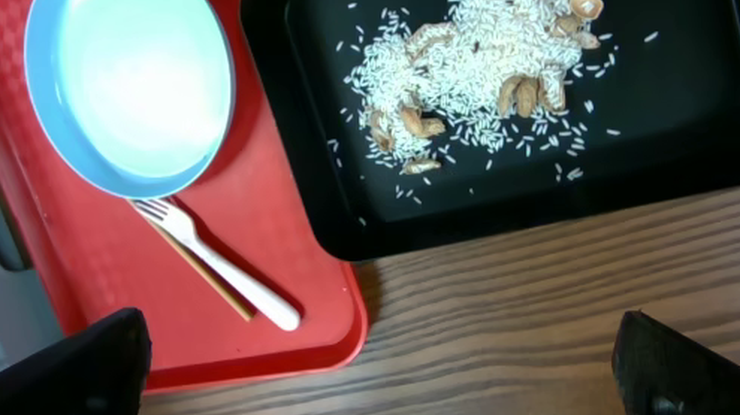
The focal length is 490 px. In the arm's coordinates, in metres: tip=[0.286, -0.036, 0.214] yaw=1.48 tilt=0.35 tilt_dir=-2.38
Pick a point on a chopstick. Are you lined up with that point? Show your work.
Chopstick: pixel (214, 282)
Where the gripper would land: (477, 144)
Gap right in the picture ~ -0.199 m
Gap up in the picture ~ -0.123 m
Picture right, in the arm's axes = (cos(yaw), sin(yaw)) = (cos(1.48), sin(1.48)) = (0.091, 0.996)
Picture up, in the arm's axes = (-sin(yaw), cos(yaw)) = (-0.996, 0.091)
Move = gap right * picture right + gap up * picture up = -0.199 * (0.091, 0.996) + (-0.123) * (-0.996, 0.091) = (0.104, -0.209) m
Goal = tip + move = (0.286, -0.036) + (0.104, -0.209) = (0.390, -0.245) m
Length of the move = sqrt(0.104**2 + (-0.209)**2) = 0.233 m
Lined up (within 0.02 m)? 0.233 >= 0.02, so no
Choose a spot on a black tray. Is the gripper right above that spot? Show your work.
Black tray: pixel (706, 96)
Where the gripper would land: (477, 144)
Gap right in the picture ~ 0.122 m
Gap up in the picture ~ 0.034 m
Picture right, in the arm's axes = (cos(yaw), sin(yaw)) = (cos(1.48), sin(1.48)) = (0.091, 0.996)
Picture up, in the arm's axes = (-sin(yaw), cos(yaw)) = (-0.996, 0.091)
Move = gap right * picture right + gap up * picture up = 0.122 * (0.091, 0.996) + 0.034 * (-0.996, 0.091) = (-0.023, 0.125) m
Goal = tip + move = (0.286, -0.036) + (-0.023, 0.125) = (0.263, 0.089) m
Length of the move = sqrt((-0.023)**2 + 0.125**2) = 0.127 m
Lined up (within 0.02 m)? 0.127 >= 0.02, so no
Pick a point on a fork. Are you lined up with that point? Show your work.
Fork: pixel (157, 209)
Where the gripper would land: (477, 144)
Gap right in the picture ~ -0.248 m
Gap up in the picture ~ -0.067 m
Picture right, in the arm's axes = (cos(yaw), sin(yaw)) = (cos(1.48), sin(1.48)) = (0.091, 0.996)
Picture up, in the arm's axes = (-sin(yaw), cos(yaw)) = (-0.996, 0.091)
Move = gap right * picture right + gap up * picture up = -0.248 * (0.091, 0.996) + (-0.067) * (-0.996, 0.091) = (0.044, -0.253) m
Goal = tip + move = (0.286, -0.036) + (0.044, -0.253) = (0.330, -0.289) m
Length of the move = sqrt(0.044**2 + (-0.253)**2) = 0.257 m
Lined up (within 0.02 m)? 0.257 >= 0.02, so no
